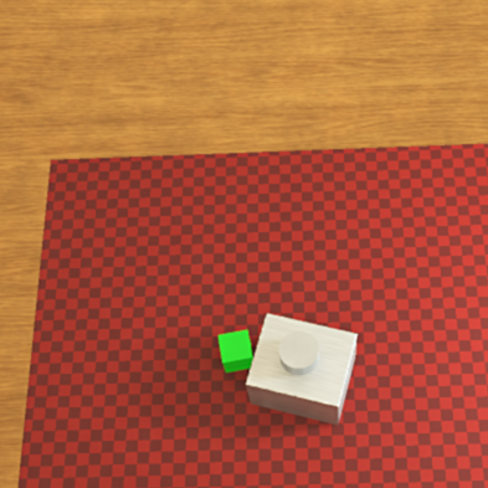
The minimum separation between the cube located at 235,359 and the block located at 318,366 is 0.006 meters.
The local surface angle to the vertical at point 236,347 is 90°.
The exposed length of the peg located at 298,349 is 0.018 meters.
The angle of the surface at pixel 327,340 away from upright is 90°.
